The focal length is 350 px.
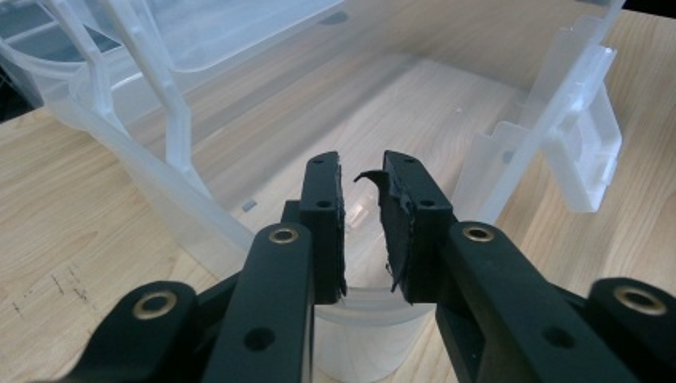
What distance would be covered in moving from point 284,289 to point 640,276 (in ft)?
0.76

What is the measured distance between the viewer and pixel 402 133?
0.945ft

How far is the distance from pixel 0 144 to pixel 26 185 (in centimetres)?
6.8

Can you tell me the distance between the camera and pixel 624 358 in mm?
53

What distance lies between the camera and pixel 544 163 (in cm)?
26.4

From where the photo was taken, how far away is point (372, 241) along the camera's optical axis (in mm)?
219

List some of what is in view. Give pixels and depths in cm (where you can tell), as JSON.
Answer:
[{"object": "latch", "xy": [585, 150], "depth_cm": 18.3}, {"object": "base wall", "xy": [160, 198]}]

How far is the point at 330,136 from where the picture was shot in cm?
28.6

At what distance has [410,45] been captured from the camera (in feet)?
1.30

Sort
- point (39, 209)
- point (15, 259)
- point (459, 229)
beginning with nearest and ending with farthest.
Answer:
1. point (459, 229)
2. point (15, 259)
3. point (39, 209)

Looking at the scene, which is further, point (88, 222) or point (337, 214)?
point (88, 222)

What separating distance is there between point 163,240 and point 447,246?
20.0 centimetres

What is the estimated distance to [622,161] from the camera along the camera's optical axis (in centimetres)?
26.3

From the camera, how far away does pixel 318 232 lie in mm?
85

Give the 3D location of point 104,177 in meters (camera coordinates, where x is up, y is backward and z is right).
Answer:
(0.011, -0.260, -0.177)

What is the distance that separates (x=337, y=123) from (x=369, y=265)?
0.14m

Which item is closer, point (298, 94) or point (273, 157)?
point (273, 157)

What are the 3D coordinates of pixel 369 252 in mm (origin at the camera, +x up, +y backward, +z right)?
(-37, -213, 19)
